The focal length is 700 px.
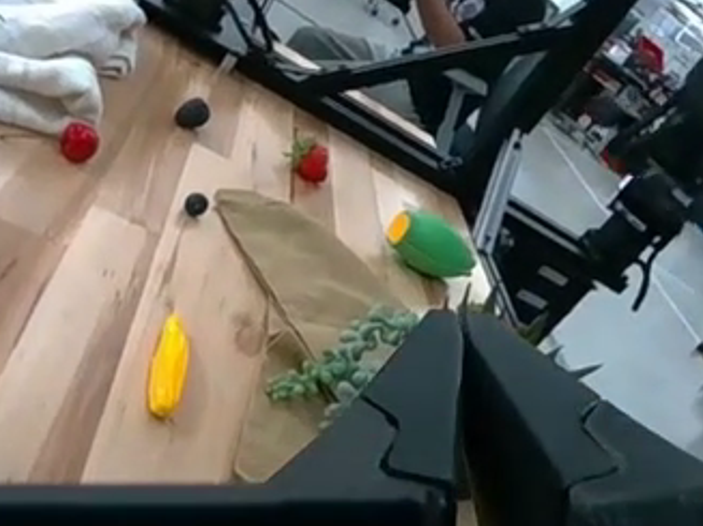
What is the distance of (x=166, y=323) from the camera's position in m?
0.374

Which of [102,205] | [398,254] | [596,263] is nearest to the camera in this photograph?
[102,205]

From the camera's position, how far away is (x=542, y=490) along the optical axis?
0.216ft

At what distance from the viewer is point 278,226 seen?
52.1 centimetres

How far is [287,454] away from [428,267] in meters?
0.274

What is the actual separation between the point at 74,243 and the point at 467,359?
34.4cm

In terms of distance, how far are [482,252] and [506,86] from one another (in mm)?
213

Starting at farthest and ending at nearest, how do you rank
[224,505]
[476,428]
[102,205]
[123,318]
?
[102,205], [123,318], [476,428], [224,505]

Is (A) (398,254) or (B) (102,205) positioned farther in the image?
(A) (398,254)

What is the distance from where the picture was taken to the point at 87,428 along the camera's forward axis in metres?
0.311

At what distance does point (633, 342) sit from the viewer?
12.046 ft

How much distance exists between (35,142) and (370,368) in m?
0.247

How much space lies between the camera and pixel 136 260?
16.08 inches

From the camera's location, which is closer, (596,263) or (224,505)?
(224,505)

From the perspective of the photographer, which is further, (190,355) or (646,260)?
(646,260)

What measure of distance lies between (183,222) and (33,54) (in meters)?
0.145

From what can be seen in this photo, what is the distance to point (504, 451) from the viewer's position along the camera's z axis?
78 millimetres

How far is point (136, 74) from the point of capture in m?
0.590

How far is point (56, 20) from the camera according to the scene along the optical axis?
1.611 ft

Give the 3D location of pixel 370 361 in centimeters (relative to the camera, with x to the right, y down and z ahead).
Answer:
(1.3, 6.0, 43.0)

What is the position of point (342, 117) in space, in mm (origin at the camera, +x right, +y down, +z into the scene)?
(-8, -164, 776)

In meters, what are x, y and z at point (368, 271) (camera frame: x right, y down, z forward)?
(0.014, 0.006, 0.538)

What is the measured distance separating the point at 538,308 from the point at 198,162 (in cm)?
55.9
